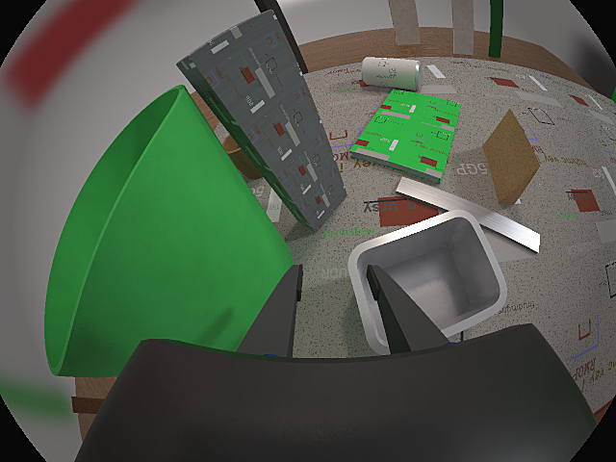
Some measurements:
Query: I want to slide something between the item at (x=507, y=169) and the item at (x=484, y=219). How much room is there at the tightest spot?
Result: 22 millimetres.
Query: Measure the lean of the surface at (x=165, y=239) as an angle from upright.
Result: 6°.
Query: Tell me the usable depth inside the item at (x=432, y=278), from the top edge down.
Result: 70 millimetres.
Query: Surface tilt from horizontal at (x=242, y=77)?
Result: 90°.
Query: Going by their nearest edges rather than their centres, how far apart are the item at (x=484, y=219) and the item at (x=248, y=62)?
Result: 65 millimetres.
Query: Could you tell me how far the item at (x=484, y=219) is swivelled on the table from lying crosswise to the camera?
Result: 33°.
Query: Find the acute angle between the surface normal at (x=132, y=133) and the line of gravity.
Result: 84°.
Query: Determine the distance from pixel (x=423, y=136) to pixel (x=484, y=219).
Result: 154 millimetres.
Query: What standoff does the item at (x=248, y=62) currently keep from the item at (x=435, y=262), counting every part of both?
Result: 80 millimetres.
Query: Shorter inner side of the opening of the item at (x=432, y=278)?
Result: 78 millimetres.
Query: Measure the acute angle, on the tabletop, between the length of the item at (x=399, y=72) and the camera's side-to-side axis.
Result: 32°.
